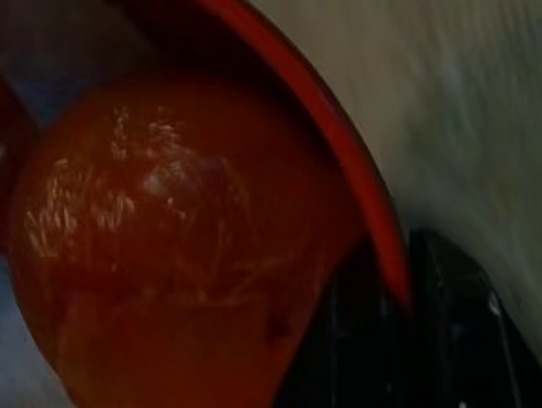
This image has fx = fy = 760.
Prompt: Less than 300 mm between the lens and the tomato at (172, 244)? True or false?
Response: True.

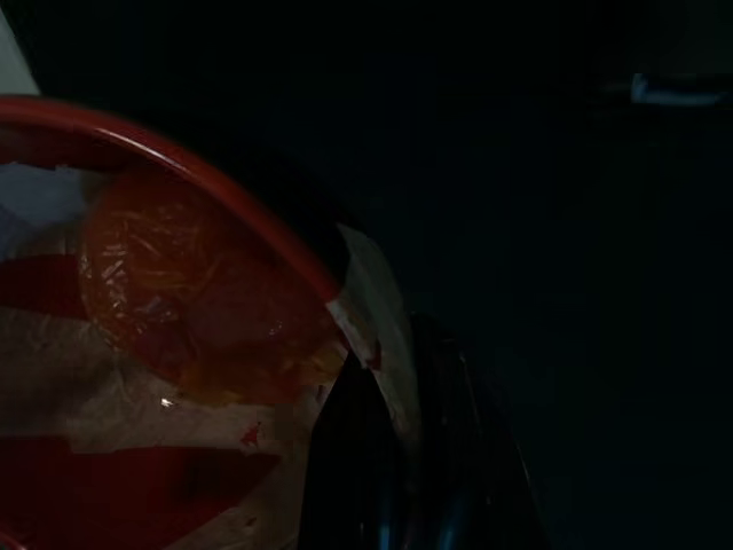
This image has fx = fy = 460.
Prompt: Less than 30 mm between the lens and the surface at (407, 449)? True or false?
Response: False.

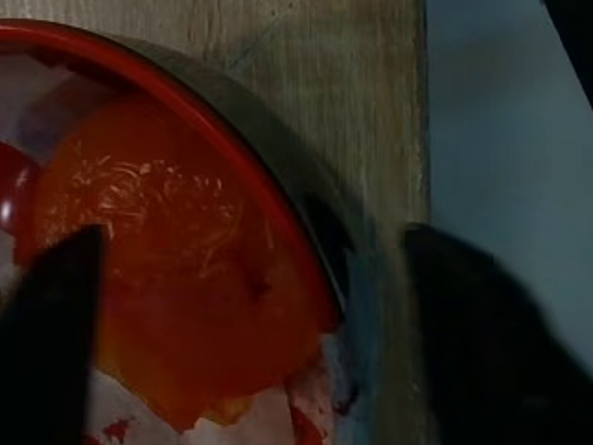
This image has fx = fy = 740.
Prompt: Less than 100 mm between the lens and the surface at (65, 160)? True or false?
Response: False.

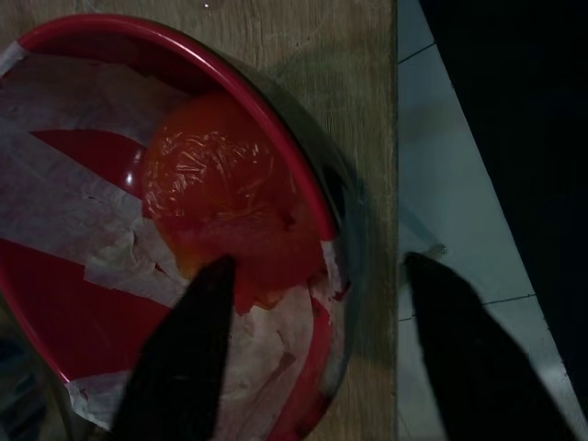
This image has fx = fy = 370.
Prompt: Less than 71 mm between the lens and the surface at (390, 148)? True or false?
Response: False.

